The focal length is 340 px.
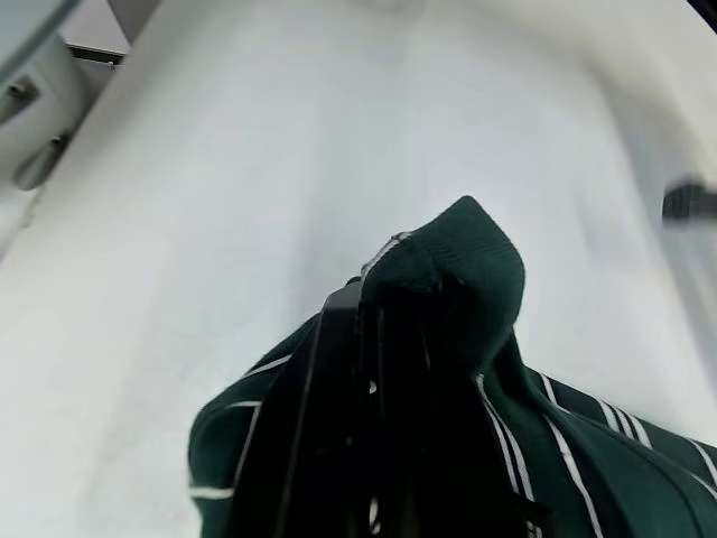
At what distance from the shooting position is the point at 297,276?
0.549 feet

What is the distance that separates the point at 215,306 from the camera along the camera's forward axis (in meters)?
0.154

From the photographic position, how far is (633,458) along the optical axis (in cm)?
13.6

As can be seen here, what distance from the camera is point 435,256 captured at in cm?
7.5

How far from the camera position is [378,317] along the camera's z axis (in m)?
0.070

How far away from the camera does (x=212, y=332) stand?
148 millimetres

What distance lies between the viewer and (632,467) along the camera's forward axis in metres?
0.132

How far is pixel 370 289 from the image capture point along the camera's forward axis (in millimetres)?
73

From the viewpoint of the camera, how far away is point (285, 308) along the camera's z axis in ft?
0.522
